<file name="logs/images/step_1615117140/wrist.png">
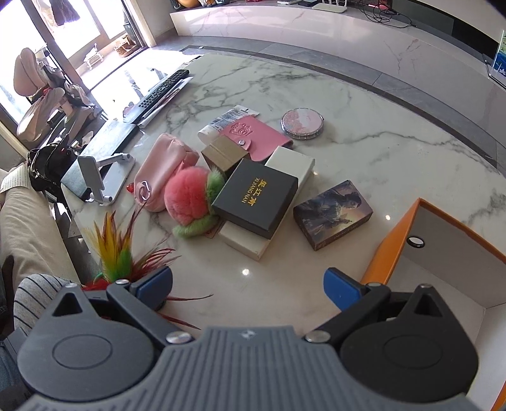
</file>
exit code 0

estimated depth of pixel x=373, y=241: 263 mm
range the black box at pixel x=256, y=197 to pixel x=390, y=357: 212 mm
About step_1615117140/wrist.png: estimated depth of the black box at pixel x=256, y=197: 246 mm
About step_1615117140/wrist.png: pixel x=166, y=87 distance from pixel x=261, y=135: 342 mm
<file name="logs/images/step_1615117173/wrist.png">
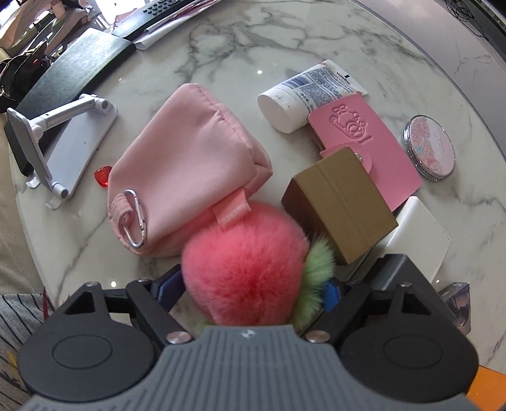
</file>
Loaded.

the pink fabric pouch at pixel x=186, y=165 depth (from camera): 126 mm
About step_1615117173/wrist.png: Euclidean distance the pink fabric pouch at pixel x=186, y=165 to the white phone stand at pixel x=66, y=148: 182 mm
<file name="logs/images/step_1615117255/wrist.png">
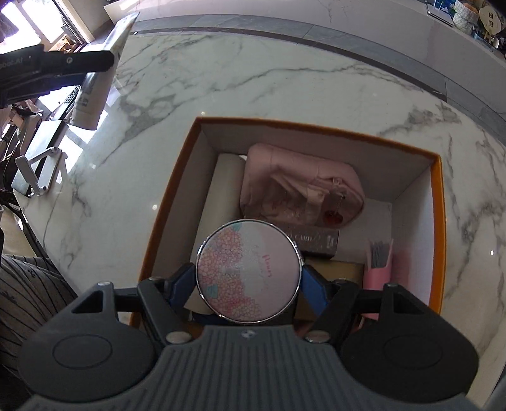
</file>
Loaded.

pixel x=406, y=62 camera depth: 802 mm
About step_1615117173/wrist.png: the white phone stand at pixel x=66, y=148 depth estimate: 184 mm
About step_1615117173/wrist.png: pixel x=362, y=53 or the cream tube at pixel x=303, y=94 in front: the cream tube at pixel x=303, y=94
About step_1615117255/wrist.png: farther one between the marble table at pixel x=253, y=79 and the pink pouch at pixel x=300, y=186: the marble table
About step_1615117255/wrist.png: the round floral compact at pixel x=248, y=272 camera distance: 127 mm
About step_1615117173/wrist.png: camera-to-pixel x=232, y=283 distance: 100 mm
